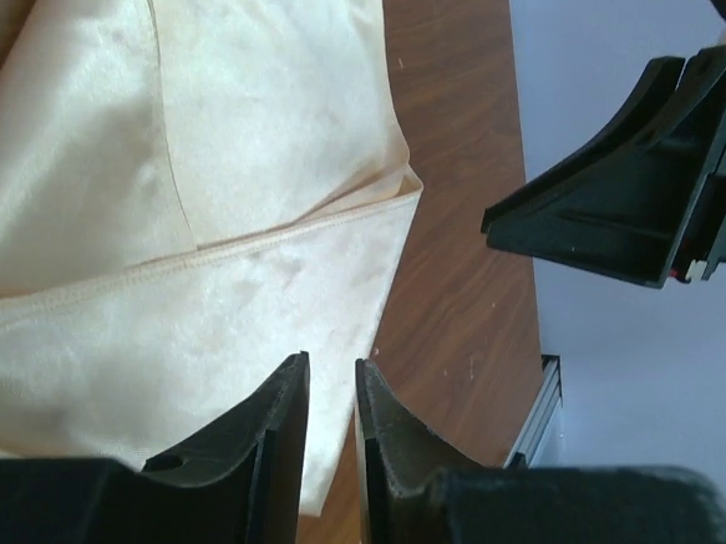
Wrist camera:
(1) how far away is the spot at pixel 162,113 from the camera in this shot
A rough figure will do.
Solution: roughly 20cm
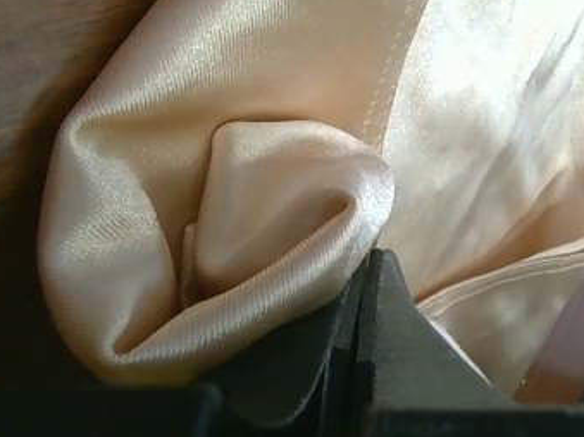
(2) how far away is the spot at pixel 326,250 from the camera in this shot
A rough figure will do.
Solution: roughly 11cm
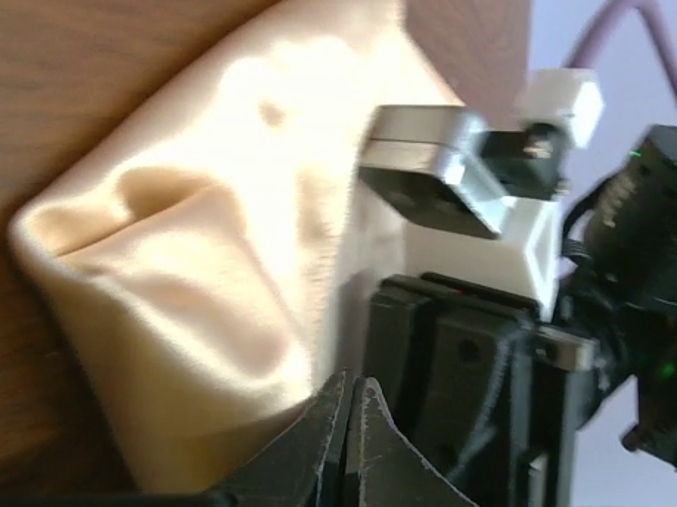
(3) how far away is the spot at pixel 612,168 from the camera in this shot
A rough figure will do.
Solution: roughly 67cm
